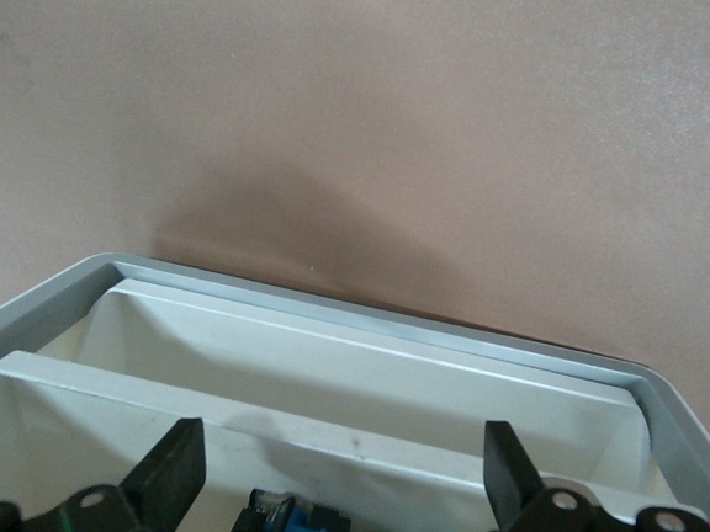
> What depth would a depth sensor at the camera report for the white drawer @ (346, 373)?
0.224 m
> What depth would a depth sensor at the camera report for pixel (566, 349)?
0.221 m
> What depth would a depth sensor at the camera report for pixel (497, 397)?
0.213 m
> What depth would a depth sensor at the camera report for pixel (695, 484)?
0.163 m
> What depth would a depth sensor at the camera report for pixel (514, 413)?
0.215 m
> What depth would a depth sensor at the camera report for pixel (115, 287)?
0.227 m
